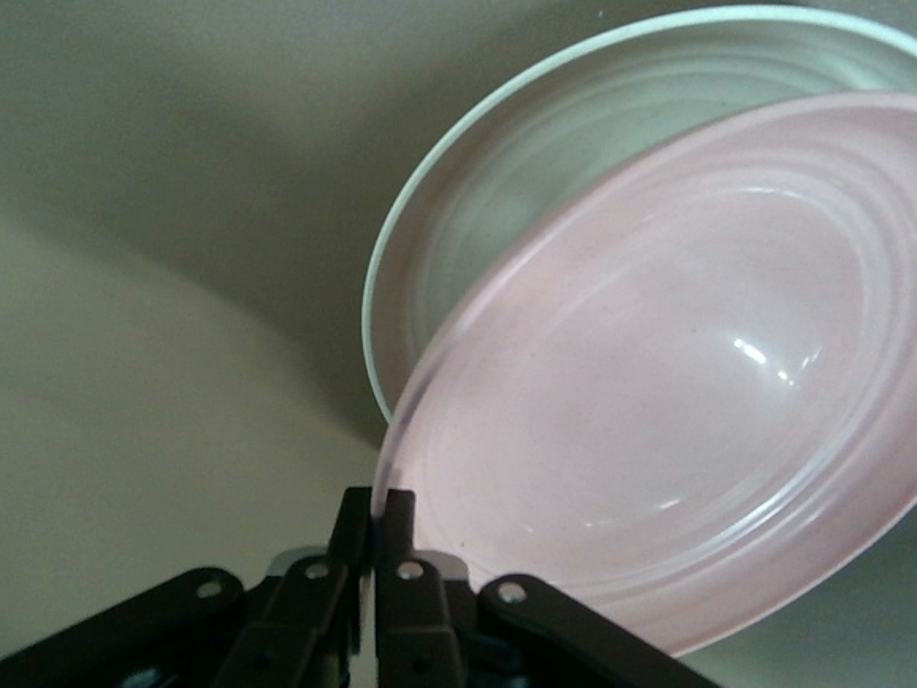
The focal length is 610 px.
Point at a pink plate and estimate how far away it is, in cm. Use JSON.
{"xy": [665, 373], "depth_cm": 17.2}
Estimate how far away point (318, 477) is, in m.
0.268
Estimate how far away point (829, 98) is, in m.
0.130
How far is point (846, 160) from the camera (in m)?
0.140
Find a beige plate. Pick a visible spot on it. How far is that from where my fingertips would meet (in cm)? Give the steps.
Where the fingertips would meet: at (378, 547), depth ≈ 16.4 cm
Beige plate: at (538, 169), depth ≈ 18.3 cm
Ahead = object depth − fingertip depth = 18.3 − 16.4 = 1.9 cm
Right of the fingertips ≈ 4.7 cm
Down from the fingertips ≈ -10.6 cm
Distance = √(ahead² + right² + down²) = √(1.9² + 4.7² + (-10.6)²) = 11.7 cm
